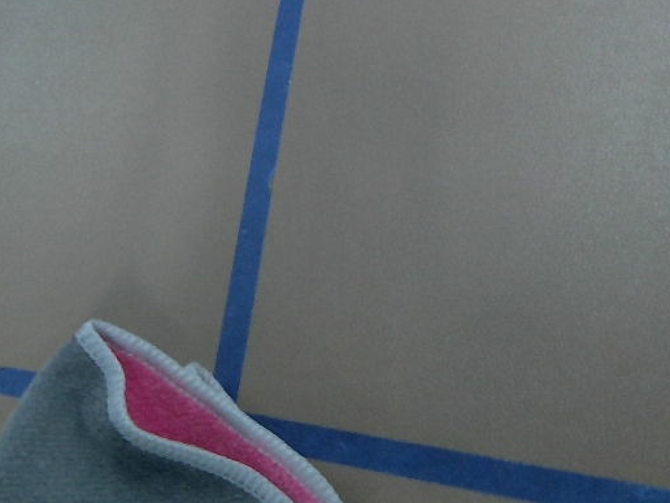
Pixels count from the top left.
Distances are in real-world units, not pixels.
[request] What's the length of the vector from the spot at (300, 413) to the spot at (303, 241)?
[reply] 6.0 cm
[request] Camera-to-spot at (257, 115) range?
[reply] 23.6 cm
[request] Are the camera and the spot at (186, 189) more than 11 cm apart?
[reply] Yep
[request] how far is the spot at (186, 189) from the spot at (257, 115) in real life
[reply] 4.1 cm
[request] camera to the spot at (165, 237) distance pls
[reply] 23.1 cm
